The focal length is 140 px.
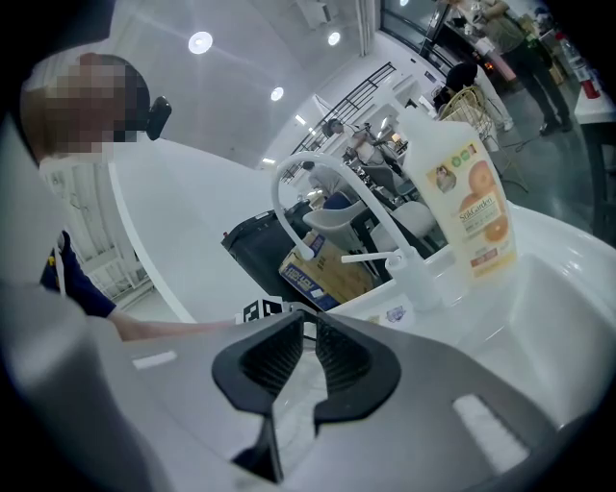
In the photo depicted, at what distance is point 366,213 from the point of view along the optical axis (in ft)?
1.599

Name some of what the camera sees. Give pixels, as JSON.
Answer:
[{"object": "orange label", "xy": [464, 197]}]

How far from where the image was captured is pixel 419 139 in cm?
13.0

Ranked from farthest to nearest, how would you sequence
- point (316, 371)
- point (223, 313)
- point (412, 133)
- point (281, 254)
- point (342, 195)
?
point (342, 195) → point (281, 254) → point (223, 313) → point (316, 371) → point (412, 133)

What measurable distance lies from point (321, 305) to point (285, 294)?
21.9cm

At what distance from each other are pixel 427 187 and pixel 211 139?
539.8 centimetres

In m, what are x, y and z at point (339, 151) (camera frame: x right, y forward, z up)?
(1.041, 4.912, 3.394)

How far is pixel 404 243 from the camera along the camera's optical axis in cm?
19.1

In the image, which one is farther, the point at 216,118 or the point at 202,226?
the point at 216,118

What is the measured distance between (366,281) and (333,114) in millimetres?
6144

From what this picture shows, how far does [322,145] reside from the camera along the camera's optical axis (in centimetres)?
499.0

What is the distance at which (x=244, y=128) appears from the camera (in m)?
3.808

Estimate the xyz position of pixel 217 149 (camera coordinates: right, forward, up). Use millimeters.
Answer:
(-3067, 3775, 2999)

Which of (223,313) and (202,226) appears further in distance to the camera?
(202,226)

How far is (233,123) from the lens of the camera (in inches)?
133.83

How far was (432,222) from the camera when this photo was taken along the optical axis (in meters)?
0.453

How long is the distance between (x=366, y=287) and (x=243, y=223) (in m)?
0.970

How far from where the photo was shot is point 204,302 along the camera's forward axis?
0.339 meters
